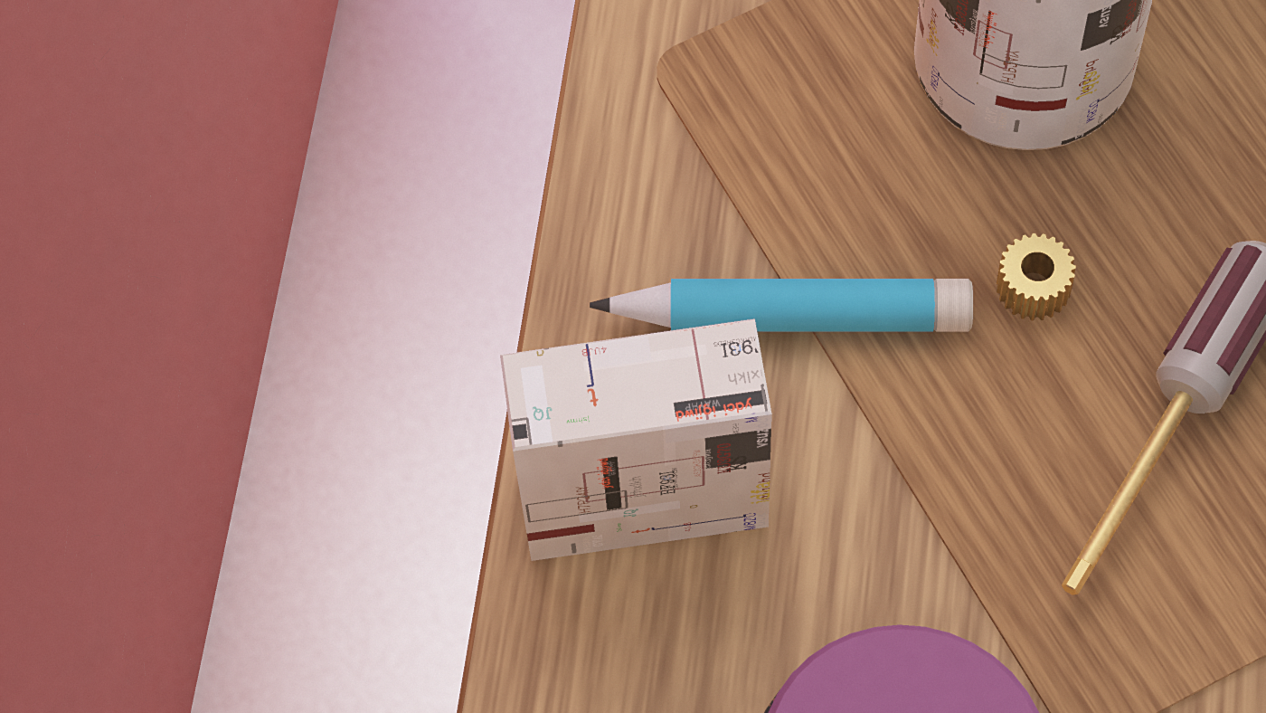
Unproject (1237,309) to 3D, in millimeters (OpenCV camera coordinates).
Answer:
(189, -15, 909)

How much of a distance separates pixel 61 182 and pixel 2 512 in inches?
5.53

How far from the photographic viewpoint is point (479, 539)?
158.5cm

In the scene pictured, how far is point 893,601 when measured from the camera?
0.898 metres

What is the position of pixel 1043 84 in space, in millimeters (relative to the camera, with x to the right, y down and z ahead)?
(130, -86, 921)

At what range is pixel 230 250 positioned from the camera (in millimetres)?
1524

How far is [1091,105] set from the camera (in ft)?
3.088

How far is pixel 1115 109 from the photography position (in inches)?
37.78

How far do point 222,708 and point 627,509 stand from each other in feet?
2.347

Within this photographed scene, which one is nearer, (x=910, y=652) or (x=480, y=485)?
(x=910, y=652)

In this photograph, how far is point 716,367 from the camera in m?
0.839

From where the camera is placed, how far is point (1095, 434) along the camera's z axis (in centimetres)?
91.8

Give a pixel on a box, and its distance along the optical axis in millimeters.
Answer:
(640, 439), 835 millimeters

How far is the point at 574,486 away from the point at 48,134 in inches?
16.10

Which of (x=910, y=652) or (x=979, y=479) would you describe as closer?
(x=910, y=652)

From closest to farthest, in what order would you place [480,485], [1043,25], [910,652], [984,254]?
[910,652], [1043,25], [984,254], [480,485]

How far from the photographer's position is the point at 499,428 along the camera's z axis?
161.3cm

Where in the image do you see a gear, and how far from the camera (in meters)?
(1039, 262), 0.936 meters

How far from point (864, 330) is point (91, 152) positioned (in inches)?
17.59
